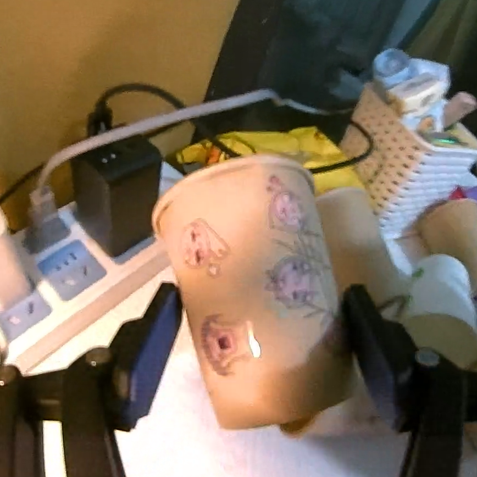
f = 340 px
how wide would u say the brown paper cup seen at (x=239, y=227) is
5.1 centimeters

